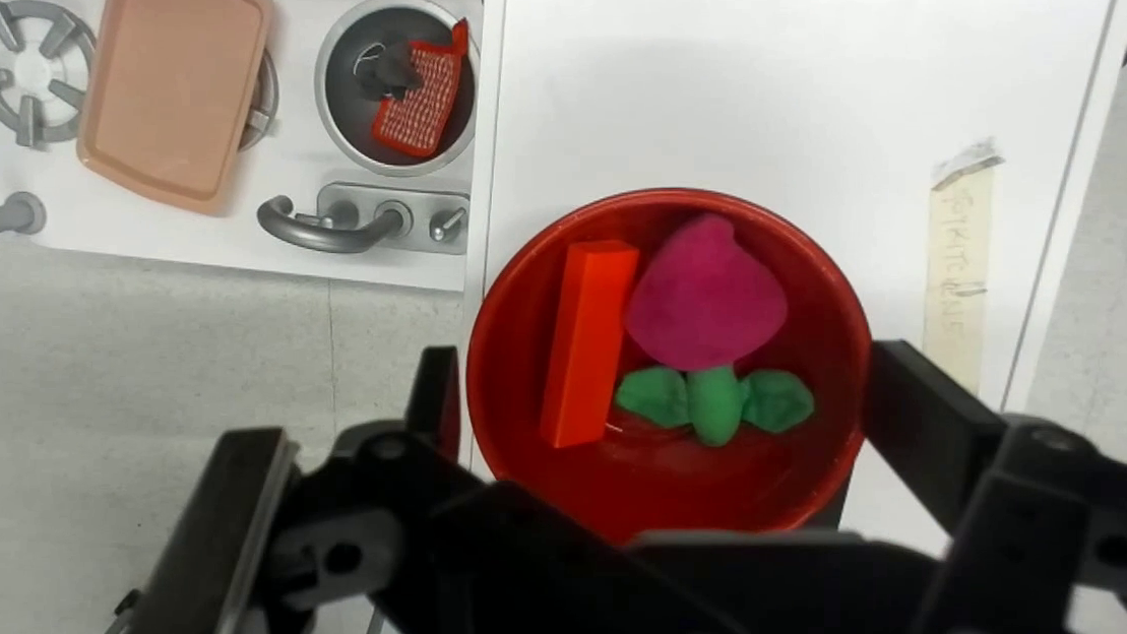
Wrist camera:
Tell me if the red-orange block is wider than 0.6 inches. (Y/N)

Y

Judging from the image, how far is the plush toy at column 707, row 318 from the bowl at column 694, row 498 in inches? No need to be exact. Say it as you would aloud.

three inches

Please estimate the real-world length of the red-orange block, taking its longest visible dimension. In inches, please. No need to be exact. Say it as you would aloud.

four inches

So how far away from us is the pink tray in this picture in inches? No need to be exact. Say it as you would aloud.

twenty-seven inches

